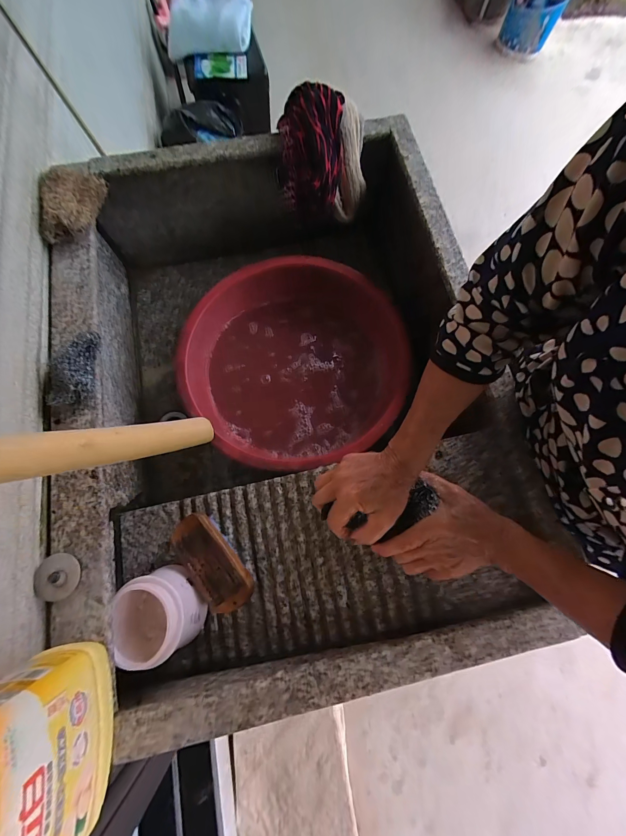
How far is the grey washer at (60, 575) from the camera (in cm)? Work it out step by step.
Edges: (57, 553), (57, 602)
Real span parallel to the image plane ≈ 5.3 cm
Span in the image = 602 - 553 = 49 px
Focal length ≈ 320 px
Depth = focal length × real span / span in the image = 320 × 5.3 / 49 = 34.6 cm
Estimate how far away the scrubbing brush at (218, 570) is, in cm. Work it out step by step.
Edges: (181, 521), (240, 607)
Real span parallel to the image plane ≈ 13.6 cm
Span in the image = √((240 - 181)² + (607 - 521)²) = 104 px
Depth = focal length × real span / span in the image = 320 × 13.6 / 104 = 41.8 cm
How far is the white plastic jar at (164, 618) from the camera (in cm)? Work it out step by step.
Edges: (159, 568), (158, 666)
Real span parallel to the image plane ≈ 12.0 cm
Span in the image = √((159 - 158)² + (666 - 568)²) = 98 px
Depth = focal length × real span / span in the image = 320 × 12.0 / 98 = 39.2 cm
